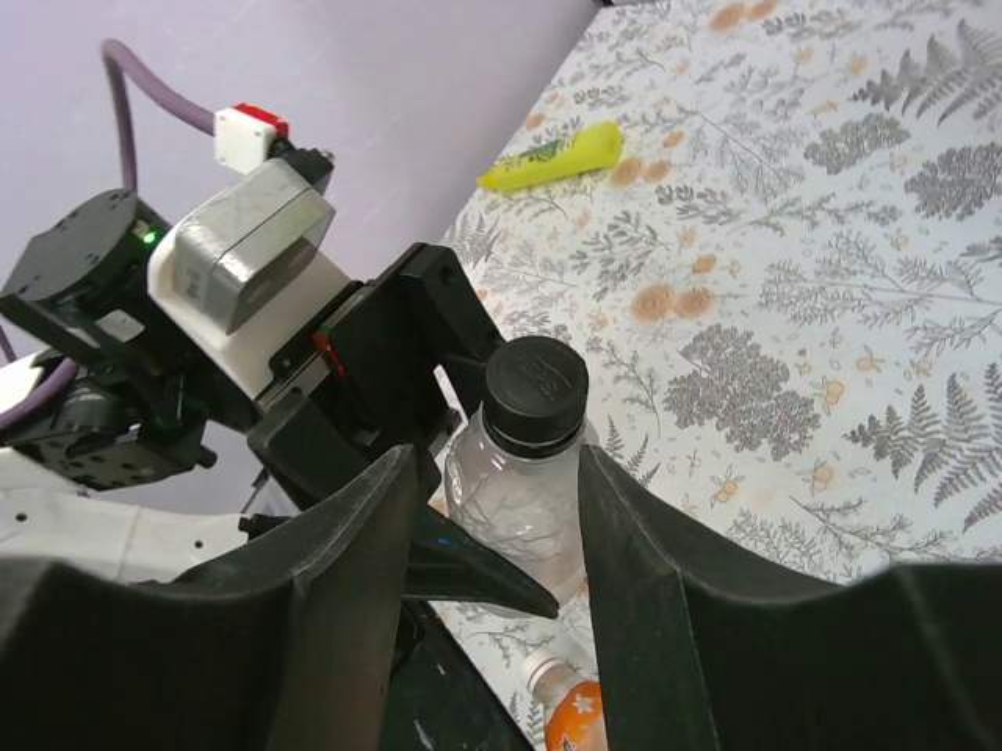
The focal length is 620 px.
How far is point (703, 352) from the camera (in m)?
0.488
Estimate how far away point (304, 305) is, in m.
0.218
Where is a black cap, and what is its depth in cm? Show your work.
Position in the image: (537, 376)
Endpoints: (531, 456), (541, 337)
Size in pixels = √((541 − 531)² + (456 − 337)²) = 119 px
Actual size ≈ 3.4 cm
Distance = focal length × actual size ÷ size in pixels = 620 × 3.4 ÷ 119 = 17.7 cm
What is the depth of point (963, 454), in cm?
34.7
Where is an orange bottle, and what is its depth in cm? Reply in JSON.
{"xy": [572, 697], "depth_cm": 36.9}
